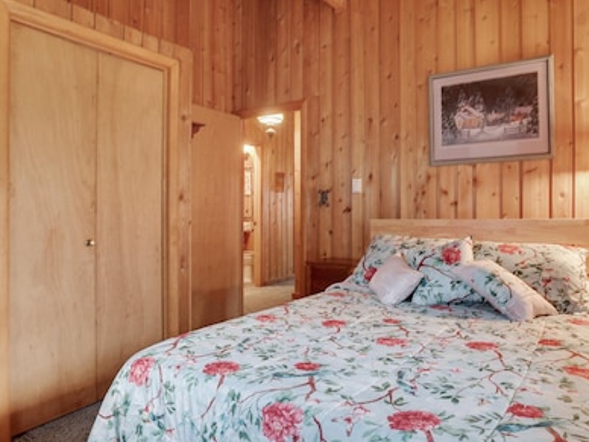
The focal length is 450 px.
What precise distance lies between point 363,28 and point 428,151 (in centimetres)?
111

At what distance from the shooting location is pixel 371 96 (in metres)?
3.41

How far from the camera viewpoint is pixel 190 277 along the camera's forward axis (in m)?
3.33

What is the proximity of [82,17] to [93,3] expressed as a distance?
1.66 ft

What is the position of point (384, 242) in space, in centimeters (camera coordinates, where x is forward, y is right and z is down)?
(276, 57, 13)

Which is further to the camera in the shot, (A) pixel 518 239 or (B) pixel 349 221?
(B) pixel 349 221

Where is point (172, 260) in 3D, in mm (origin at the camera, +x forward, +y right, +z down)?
(3086, -806, 263)

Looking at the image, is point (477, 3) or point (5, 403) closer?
point (5, 403)

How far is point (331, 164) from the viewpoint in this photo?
11.8 ft

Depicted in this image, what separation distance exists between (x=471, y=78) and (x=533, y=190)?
859mm

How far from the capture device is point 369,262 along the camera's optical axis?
2.69 meters

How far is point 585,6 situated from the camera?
8.56 feet

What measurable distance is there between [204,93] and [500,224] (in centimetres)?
254

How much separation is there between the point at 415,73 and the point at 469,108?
0.50 m

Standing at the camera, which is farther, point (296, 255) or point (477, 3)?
point (296, 255)

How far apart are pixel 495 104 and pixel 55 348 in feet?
9.78

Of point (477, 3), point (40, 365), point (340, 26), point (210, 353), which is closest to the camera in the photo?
point (210, 353)

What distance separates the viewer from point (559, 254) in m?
2.20

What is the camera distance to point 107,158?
2.71m

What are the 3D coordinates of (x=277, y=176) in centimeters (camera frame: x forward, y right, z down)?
(700, -25, -68)

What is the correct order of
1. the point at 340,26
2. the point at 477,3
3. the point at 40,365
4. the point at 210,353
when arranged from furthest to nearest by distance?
1. the point at 340,26
2. the point at 477,3
3. the point at 40,365
4. the point at 210,353

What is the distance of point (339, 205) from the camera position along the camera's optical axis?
11.8 feet

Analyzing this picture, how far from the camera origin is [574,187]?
265 centimetres
